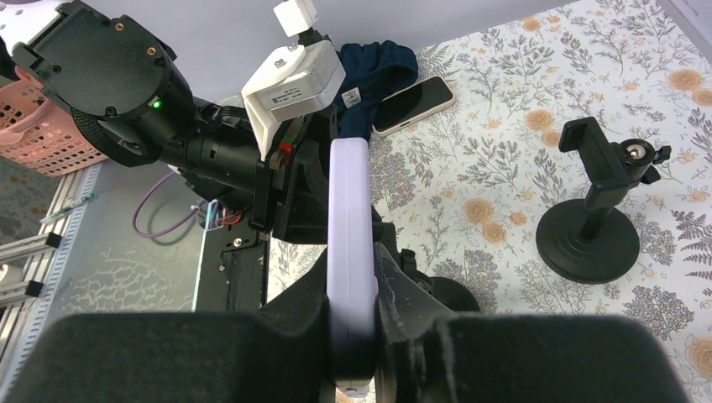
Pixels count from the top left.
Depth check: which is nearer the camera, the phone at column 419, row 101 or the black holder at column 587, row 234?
the black holder
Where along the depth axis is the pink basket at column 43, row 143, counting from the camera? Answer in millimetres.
788 mm
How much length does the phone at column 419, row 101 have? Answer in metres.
0.142 m
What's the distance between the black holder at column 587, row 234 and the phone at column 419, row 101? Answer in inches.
13.6 in
